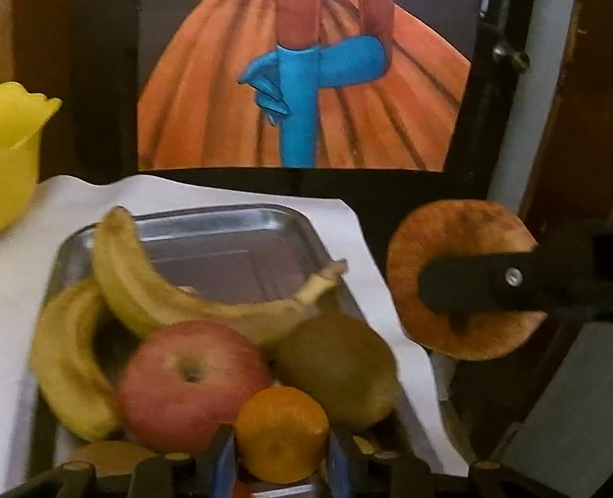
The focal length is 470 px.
Q: Depth of the tray located at (x=216, y=229) from the viewer?
A: 26.1 centimetres B: 38.4 centimetres
A: B
Q: Estimate how far from the lens the surface at (x=152, y=155) is.
A: 71.6 centimetres B: 148.1 centimetres
A: A
Q: depth from camera for the surface at (x=362, y=427)
A: 11.4 centimetres B: 20.8 centimetres
A: B
Q: What's the distance from my viewpoint to the surface at (x=83, y=294)?
A: 24.8 centimetres B: 43.6 centimetres
A: A
Q: I want to know how far the surface at (x=454, y=254) is from the camera.
A: 15.1 centimetres B: 9.8 centimetres C: 4.1 centimetres D: 6.3 centimetres
A: A
Q: In this image, which is closer: the surface at (x=223, y=447) or the surface at (x=56, y=332)?
A: the surface at (x=223, y=447) B: the surface at (x=56, y=332)
A: A
Q: camera to the surface at (x=119, y=197) distance pls
A: 66.9 centimetres B: 43.2 centimetres C: 103.6 centimetres
A: B
